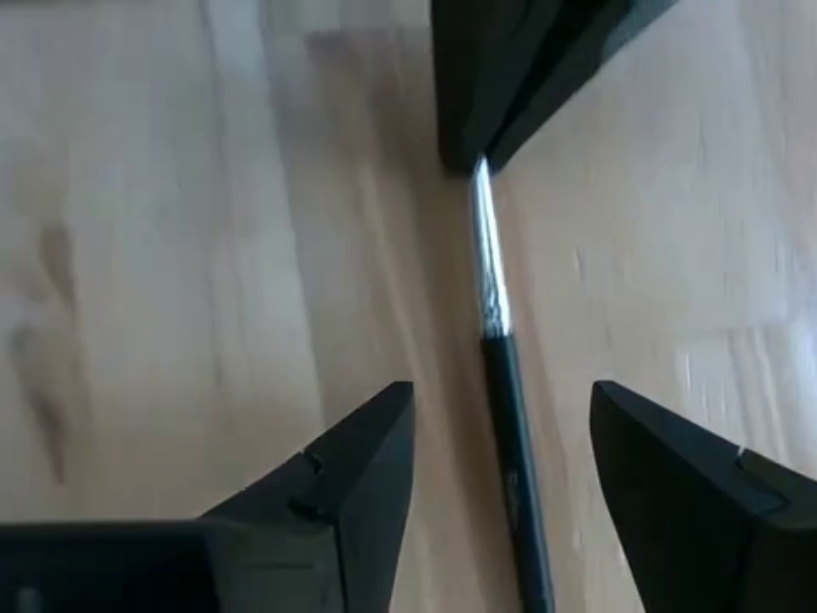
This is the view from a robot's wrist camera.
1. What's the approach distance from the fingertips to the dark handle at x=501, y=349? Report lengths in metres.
0.020
